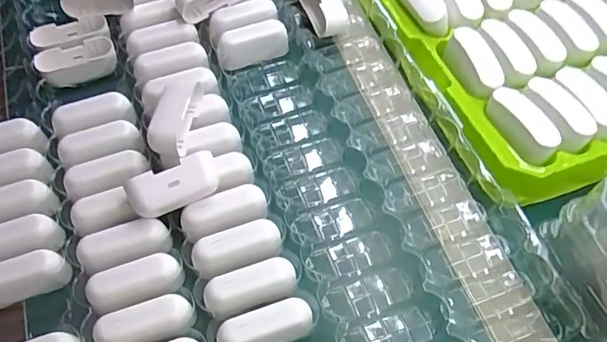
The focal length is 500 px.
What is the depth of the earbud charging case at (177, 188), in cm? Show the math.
Opposite edges: (130, 204), (216, 169)
Physical size ≈ 6.5 cm
Apparent size = √((216 - 130)² + (204 - 169)²) = 93 px
Depth = focal length × physical size / apparent size = 500 × 6.5 / 93 = 34.9 cm
